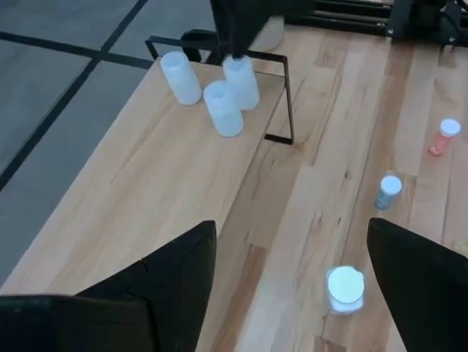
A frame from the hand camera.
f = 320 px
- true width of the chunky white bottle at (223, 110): 3.1cm.
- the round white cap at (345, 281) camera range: 34.7cm.
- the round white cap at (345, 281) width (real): 3.8cm.
